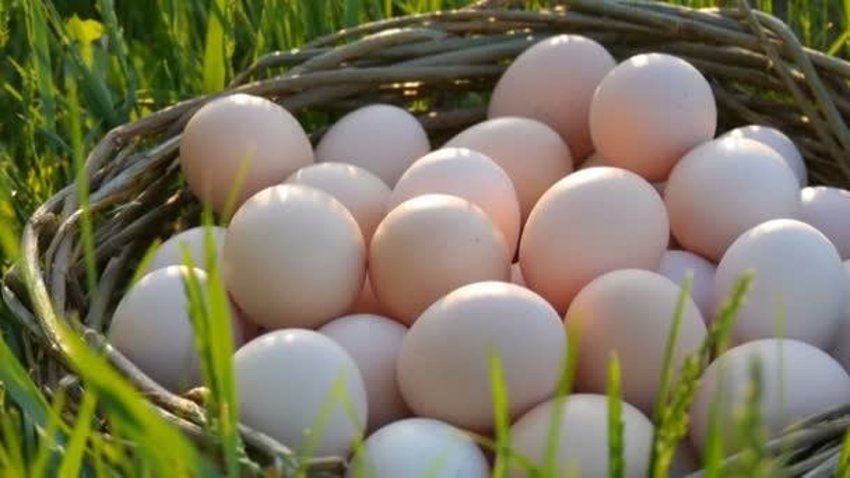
- the white egg at pixel (301, 392) range from camera: 64.8 centimeters
- the white egg at pixel (301, 392) to the egg at pixel (470, 348) straight line: 5.5 centimeters
- depth of the egg at pixel (470, 348): 66.3 centimeters
- point (112, 250) camera distance: 79.8 centimeters
- point (843, 309) depth from viewpoint: 72.7 centimeters
- point (831, 270) depth estimate: 70.8 centimeters
- distance from camera to point (123, 256): 79.4 centimeters
